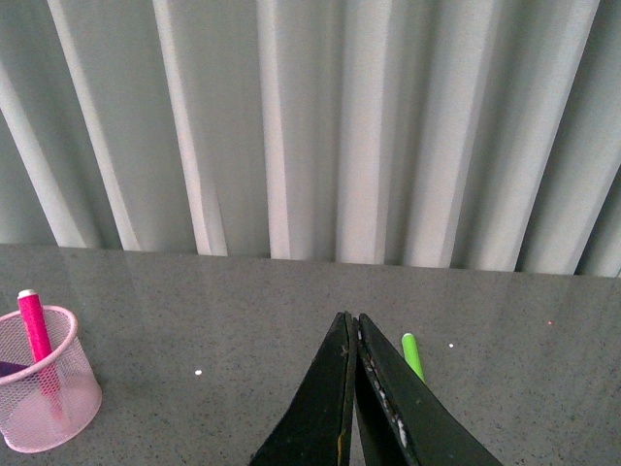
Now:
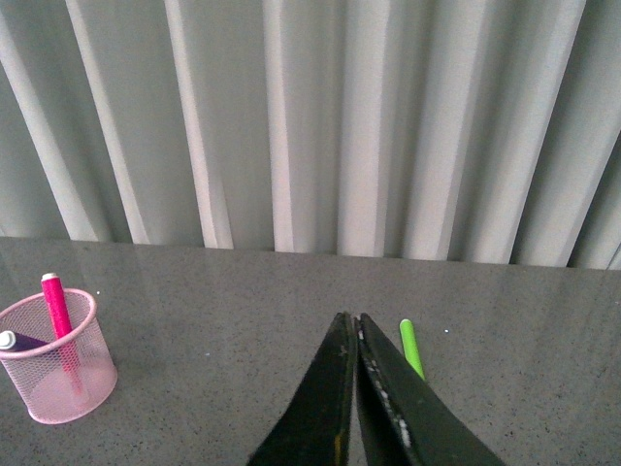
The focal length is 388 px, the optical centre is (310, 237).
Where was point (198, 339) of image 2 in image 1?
[189, 355]
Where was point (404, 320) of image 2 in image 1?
[406, 335]
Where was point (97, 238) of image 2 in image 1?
[85, 244]
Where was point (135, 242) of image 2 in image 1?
[125, 248]
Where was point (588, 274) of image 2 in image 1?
[597, 282]
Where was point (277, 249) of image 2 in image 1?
[273, 257]
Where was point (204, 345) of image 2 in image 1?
[195, 361]
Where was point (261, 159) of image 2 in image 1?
[256, 163]
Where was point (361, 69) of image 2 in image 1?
[361, 69]
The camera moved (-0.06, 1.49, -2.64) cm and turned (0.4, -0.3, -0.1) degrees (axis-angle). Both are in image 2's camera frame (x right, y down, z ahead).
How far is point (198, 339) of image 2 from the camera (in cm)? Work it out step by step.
Same point in image 1: (189, 355)
Lens distortion: small
Corrected for the turn = (189, 355) rotated by (-0.4, 0.3, 0.1) degrees = (191, 358)
Disparity in y = 358 - 339 = 19 px
Pixels from centre = 358 - 237 = 121 px
Depth = (focal length * move down - pixels from centre * move ahead) / disparity = (388 * 1.49 - 121 * (-2.64)) / 19 = (578.12 - (-319.44)) / 19 = 897.56 / 19 = 47.2 cm
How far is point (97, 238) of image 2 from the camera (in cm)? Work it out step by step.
Same point in image 1: (85, 244)
Lens distortion: small
Corrected for the turn = (85, 244) rotated by (-0.4, 0.3, 0.1) degrees = (88, 246)
Disparity in x = 88 - 97 = -9 px, too small to triangulate
Depth by eye: about 69.8 cm
